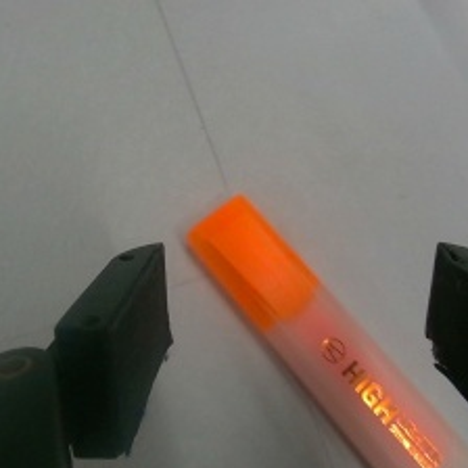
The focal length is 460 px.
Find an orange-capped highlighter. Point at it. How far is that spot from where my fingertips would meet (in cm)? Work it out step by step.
Where the fingertips would meet: at (294, 276), depth ≈ 11.2 cm
Orange-capped highlighter: at (395, 431), depth ≈ 13.0 cm
Forward = object depth - fingertip depth = 13.0 - 11.2 = 1.8 cm
Right of the fingertips ≈ 3.1 cm
Down from the fingertips ≈ 4.5 cm
Total distance = sqrt(forward^2 + right^2 + down^2) = sqrt(1.8^2 + 3.1^2 + 4.5^2) = 5.8 cm
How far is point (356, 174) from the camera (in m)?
0.168
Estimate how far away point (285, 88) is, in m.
0.174
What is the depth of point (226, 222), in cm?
14.1
